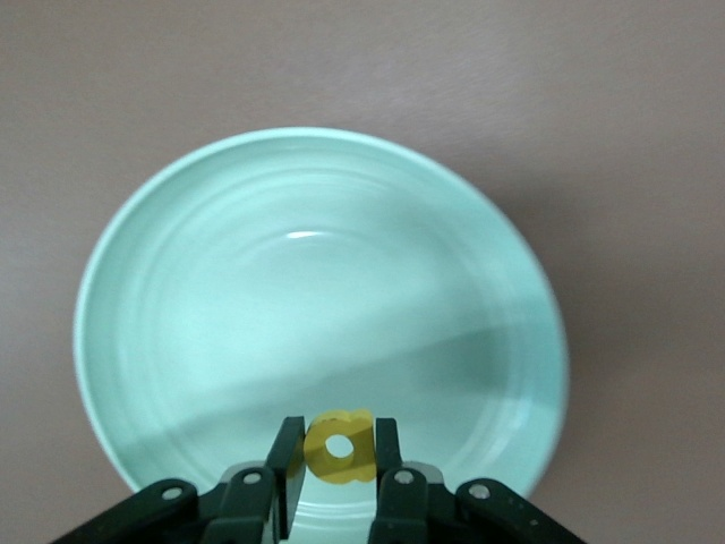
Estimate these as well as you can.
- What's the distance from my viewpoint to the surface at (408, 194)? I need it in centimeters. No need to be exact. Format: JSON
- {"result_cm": 16}
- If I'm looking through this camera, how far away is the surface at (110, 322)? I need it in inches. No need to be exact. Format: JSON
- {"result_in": 7}
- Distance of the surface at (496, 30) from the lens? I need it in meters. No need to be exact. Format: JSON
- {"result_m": 0.16}
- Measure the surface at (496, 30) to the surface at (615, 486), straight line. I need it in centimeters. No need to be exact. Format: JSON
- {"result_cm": 20}
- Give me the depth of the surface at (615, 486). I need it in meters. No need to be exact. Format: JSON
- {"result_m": 0.20}
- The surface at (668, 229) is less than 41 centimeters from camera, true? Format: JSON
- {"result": true}
